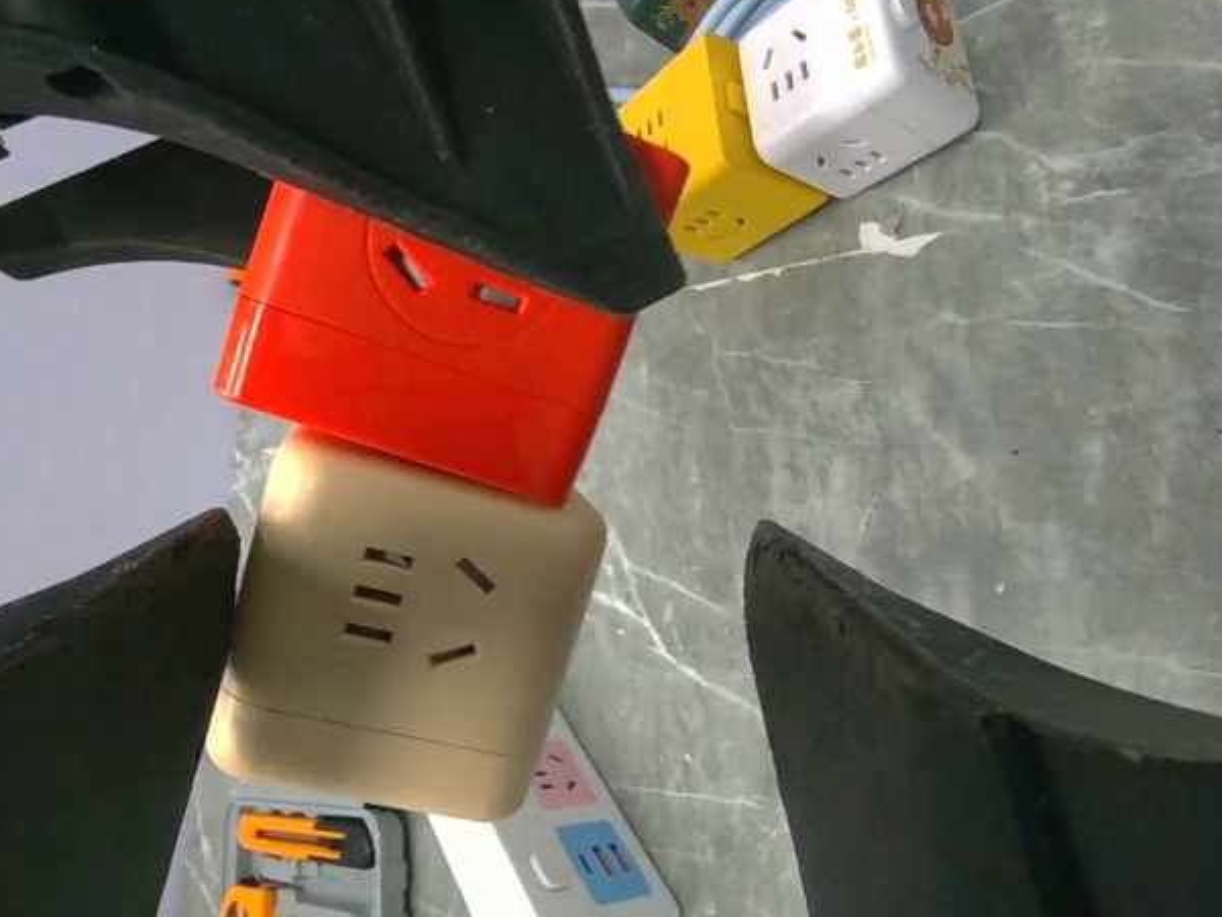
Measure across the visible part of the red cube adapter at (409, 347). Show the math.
Actual size ≈ 5.7 cm
Endpoints: (242, 287), (598, 416)
Size in the image = √((598 − 242)² + (416 − 287)²) = 379 px
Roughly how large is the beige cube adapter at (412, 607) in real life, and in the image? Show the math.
Actual size ≈ 5.6 cm
Endpoints: (366, 801), (444, 474)
Size in the image = √((444 − 366)² + (801 − 474)²) = 336 px
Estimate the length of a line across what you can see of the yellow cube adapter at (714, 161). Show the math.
Actual size ≈ 7.8 cm
Endpoints: (660, 71), (762, 240)
Size in the image = √((762 − 660)² + (240 − 71)²) = 197 px
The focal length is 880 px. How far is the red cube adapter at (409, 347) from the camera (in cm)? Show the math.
Distance from the camera = focal length × actual size / size in the image = 880 × 5.7 / 379 = 13.2 cm
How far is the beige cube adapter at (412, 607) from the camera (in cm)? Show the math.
Distance from the camera = focal length × actual size / size in the image = 880 × 5.6 / 336 = 14.7 cm
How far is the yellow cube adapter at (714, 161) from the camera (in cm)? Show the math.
Distance from the camera = focal length × actual size / size in the image = 880 × 7.8 / 197 = 34.8 cm
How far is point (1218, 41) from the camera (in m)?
0.26
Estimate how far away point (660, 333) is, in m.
0.41
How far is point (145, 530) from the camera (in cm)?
70.8
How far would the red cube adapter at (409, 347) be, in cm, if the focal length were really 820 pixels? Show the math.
Distance from the camera = focal length × actual size / size in the image = 820 × 5.7 / 379 = 12.3 cm
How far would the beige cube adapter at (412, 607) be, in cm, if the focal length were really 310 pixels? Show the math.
Distance from the camera = focal length × actual size / size in the image = 310 × 5.6 / 336 = 5.2 cm
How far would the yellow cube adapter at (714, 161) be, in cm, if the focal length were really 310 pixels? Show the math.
Distance from the camera = focal length × actual size / size in the image = 310 × 7.8 / 197 = 12.3 cm
